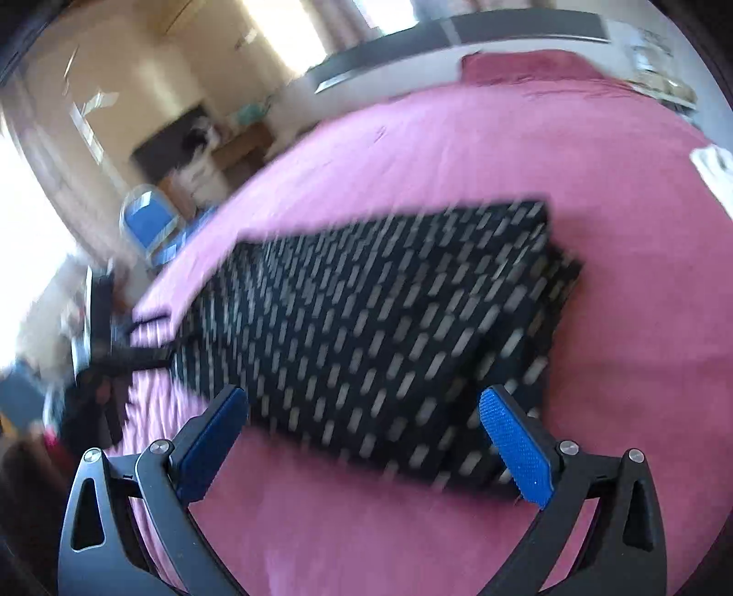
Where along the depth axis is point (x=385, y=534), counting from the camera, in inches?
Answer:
5.5 inches
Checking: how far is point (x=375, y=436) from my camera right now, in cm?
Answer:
17.1 centimeters
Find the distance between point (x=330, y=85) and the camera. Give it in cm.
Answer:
137.4 centimeters
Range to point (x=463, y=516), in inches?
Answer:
5.0 inches
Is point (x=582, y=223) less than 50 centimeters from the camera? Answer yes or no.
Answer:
yes
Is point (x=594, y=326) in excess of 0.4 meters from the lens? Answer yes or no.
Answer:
no
